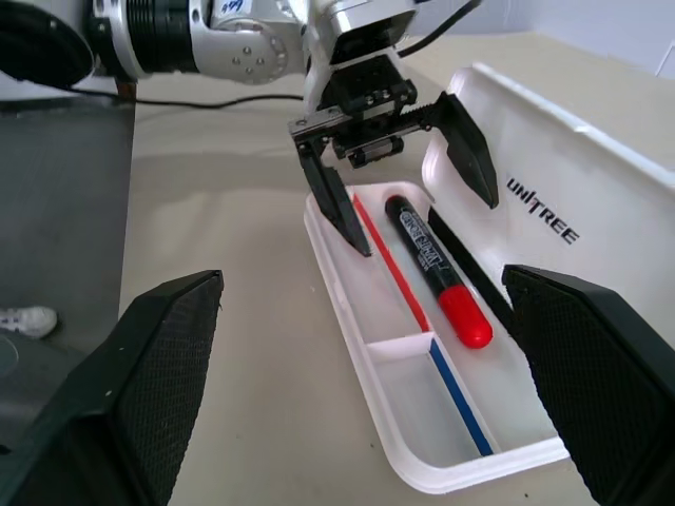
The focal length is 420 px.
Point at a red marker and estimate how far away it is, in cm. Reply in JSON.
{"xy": [458, 305], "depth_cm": 23.0}
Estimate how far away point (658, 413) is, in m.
0.057
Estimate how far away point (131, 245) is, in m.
0.287
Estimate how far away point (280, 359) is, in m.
0.213
